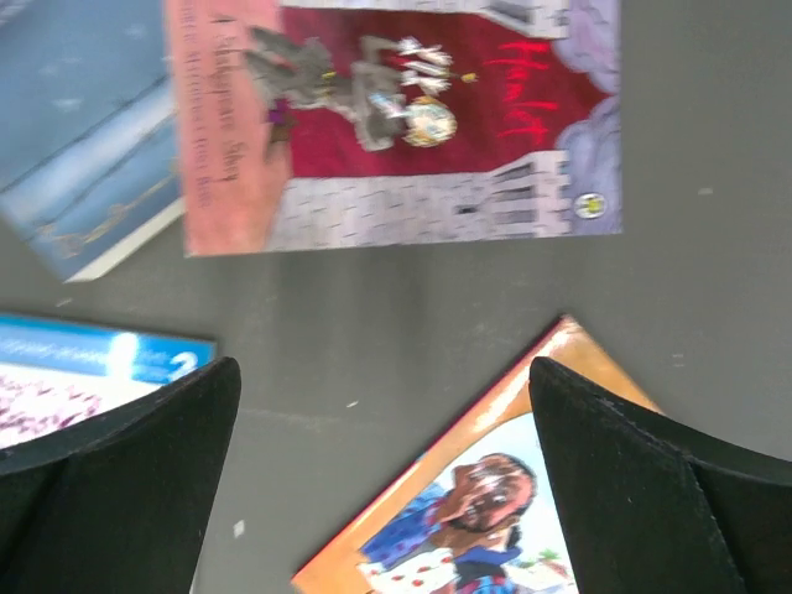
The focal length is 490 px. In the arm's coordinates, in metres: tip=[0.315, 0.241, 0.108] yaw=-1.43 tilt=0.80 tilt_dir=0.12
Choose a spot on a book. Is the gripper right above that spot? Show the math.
Book: pixel (344, 123)
Where the gripper would land: (382, 328)
Error right in the picture ≈ -0.016 m
Error up in the picture ≈ 0.091 m
Picture right, in the arm's axes = (cos(yaw), sin(yaw)) = (cos(-1.43), sin(-1.43)) = (0.140, -0.990)
Picture up, in the arm's axes = (-sin(yaw), cos(yaw)) = (0.990, 0.140)
Move = error right * picture right + error up * picture up = -0.016 * (0.140, -0.990) + 0.091 * (0.990, 0.140) = (0.088, 0.029) m
New position = tip + move = (0.315, 0.241) + (0.088, 0.029) = (0.403, 0.270) m
Length of the move = sqrt(0.088^2 + 0.029^2) = 0.093 m
Lined up (within 0.02 m)? 0.093 >= 0.02, so no
